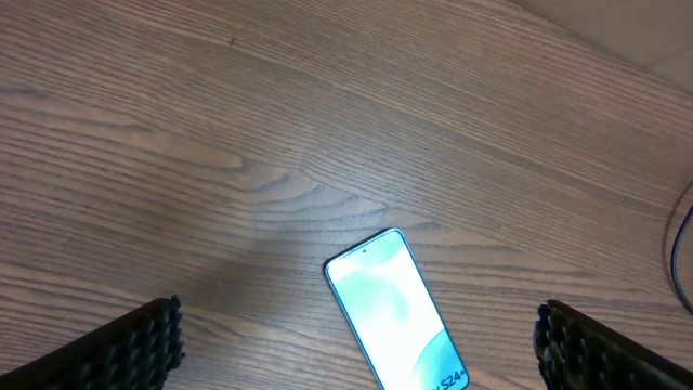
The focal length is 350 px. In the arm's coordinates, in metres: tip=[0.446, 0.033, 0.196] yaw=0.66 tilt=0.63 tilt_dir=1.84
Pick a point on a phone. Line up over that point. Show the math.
Phone: pixel (374, 276)
Going straight down, the gripper lands at: (280, 264)
Offset right in the image ≈ 0.078 m
Offset up in the image ≈ -0.011 m
Image right, in the arm's axes = (cos(yaw), sin(yaw)) = (cos(0.66), sin(0.66)) = (0.790, 0.613)
Image up, in the arm's axes = (-sin(yaw), cos(yaw)) = (-0.613, 0.790)
Move = offset right × image right + offset up × image up = 0.078 × (0.790, 0.613) + (-0.011) × (-0.613, 0.790) = (0.068, 0.039) m
Target = tip + move = (0.446, 0.033) + (0.068, 0.039) = (0.514, 0.072) m
Distance to move = √(0.068² + 0.039²) = 0.078 m
Lined up already (within 0.02 m)? 0.078 ≥ 0.02, so no
